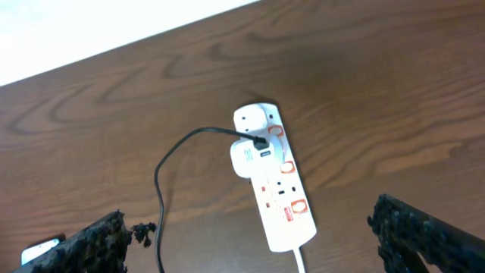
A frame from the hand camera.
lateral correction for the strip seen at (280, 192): right
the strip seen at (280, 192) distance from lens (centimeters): 33.4
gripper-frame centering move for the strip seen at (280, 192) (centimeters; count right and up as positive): [5.4, -13.9]
